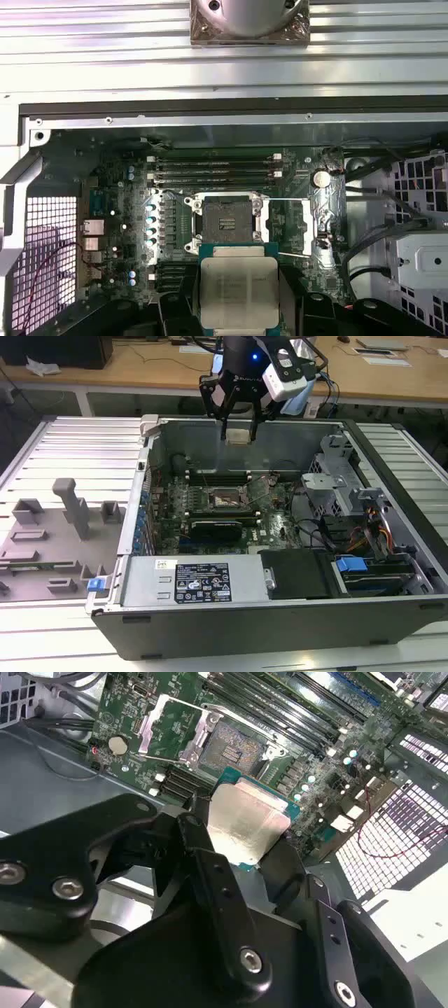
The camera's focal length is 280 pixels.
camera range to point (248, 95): 0.36 metres.
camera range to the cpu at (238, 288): 0.15 metres.
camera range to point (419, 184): 0.29 metres.
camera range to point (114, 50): 0.37 metres.
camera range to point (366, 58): 0.36 metres.
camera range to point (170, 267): 0.33 metres.
